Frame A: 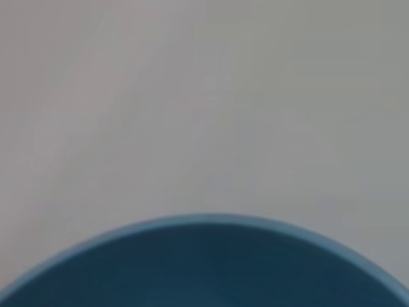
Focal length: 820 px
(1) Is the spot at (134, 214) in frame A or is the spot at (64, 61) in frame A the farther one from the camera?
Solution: The spot at (64, 61) in frame A
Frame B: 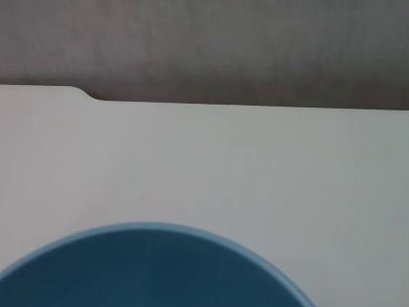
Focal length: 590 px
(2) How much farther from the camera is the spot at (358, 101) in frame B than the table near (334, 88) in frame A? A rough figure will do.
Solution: 105 millimetres
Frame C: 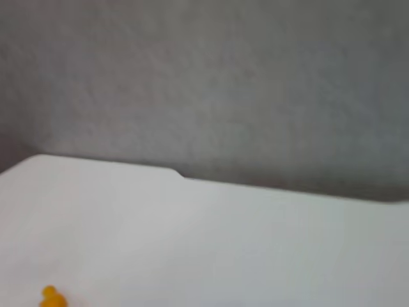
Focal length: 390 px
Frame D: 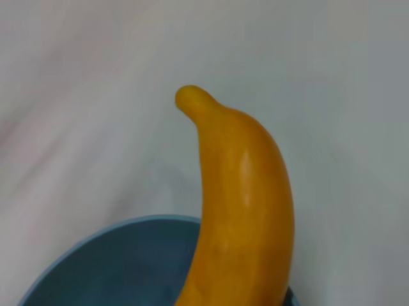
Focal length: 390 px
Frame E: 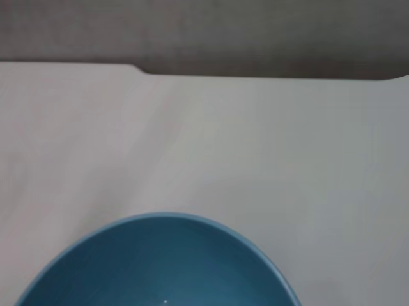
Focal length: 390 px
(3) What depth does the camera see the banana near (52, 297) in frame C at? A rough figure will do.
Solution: Roughly 430 millimetres
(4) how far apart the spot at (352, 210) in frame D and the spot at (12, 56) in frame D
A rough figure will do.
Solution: Roughly 479 millimetres
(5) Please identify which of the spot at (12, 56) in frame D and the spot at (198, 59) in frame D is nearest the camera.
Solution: The spot at (198, 59) in frame D
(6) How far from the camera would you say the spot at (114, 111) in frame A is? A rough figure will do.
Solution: Roughly 488 millimetres
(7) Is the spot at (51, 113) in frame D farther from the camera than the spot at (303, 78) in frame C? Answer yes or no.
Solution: No
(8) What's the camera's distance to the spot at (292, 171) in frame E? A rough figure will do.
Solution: Roughly 375 millimetres
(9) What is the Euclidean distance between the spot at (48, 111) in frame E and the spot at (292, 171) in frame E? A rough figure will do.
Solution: Roughly 382 millimetres
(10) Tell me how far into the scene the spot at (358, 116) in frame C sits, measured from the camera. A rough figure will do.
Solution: Roughly 497 millimetres
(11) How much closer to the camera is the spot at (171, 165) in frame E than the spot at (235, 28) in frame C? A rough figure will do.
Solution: 83 millimetres
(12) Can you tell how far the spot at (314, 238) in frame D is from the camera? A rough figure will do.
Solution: Roughly 272 millimetres
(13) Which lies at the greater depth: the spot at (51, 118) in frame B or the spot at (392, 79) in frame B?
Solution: The spot at (51, 118) in frame B
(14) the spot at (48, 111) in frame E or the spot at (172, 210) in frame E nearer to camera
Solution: The spot at (172, 210) in frame E
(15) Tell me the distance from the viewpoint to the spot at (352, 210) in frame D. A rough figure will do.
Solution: Roughly 275 millimetres
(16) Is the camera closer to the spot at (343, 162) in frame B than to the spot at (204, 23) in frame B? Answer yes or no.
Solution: Yes
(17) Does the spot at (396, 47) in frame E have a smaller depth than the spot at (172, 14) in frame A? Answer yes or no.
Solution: Yes
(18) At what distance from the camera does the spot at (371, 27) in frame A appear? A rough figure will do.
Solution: Roughly 471 millimetres
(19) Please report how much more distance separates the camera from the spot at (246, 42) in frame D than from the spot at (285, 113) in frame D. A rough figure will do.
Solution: Roughly 65 millimetres
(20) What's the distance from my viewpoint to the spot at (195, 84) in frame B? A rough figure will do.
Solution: Roughly 605 millimetres
